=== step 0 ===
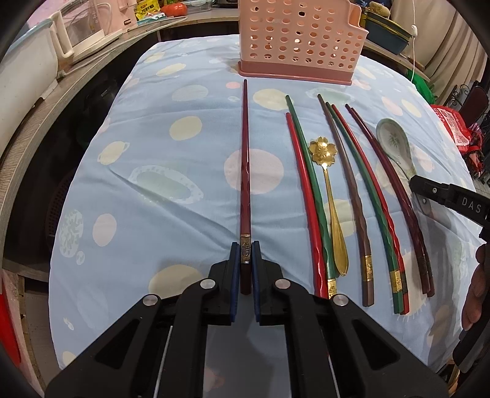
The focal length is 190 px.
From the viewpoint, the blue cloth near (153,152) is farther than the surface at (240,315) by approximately 5.7 centimetres.
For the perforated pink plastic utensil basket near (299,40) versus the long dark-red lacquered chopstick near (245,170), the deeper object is the perforated pink plastic utensil basket.
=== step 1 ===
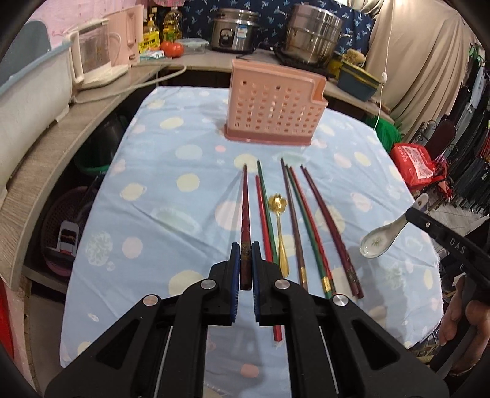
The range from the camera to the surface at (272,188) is 29.1 centimetres.
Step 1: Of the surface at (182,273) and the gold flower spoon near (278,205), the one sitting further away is the gold flower spoon near (278,205).
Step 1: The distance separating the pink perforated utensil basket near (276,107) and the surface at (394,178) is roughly 37.3 centimetres.
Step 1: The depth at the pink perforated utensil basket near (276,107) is 29.6 centimetres.
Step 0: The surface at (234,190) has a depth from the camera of 14.3 centimetres.
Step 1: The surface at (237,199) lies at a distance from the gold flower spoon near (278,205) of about 5.9 centimetres.
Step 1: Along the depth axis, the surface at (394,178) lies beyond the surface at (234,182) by 9.9 centimetres.
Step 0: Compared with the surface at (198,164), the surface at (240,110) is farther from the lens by 3.2 centimetres.
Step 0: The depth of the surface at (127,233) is 12.7 centimetres.
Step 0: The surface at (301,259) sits 12.0 centimetres from the camera.
